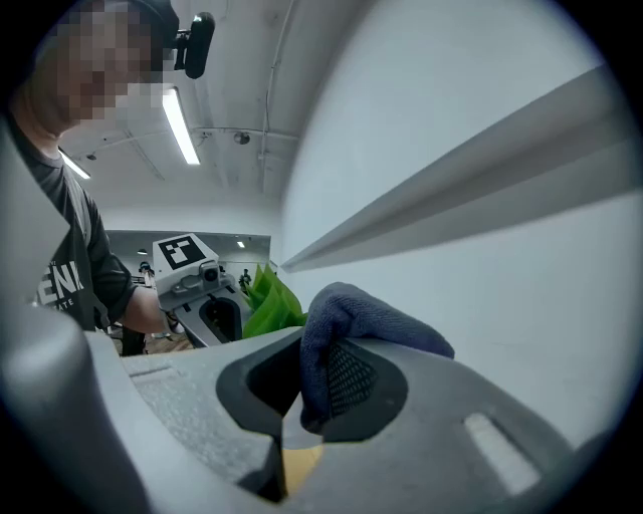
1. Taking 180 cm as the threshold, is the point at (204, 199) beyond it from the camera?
yes
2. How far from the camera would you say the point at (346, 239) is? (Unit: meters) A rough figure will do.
approx. 0.92 m
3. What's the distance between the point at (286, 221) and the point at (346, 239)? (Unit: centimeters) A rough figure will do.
approx. 145 cm
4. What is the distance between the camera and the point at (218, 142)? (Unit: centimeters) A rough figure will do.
approx. 169 cm
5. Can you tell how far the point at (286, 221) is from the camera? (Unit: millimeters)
approx. 2164 mm
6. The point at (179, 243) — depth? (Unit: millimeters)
approx. 167 mm
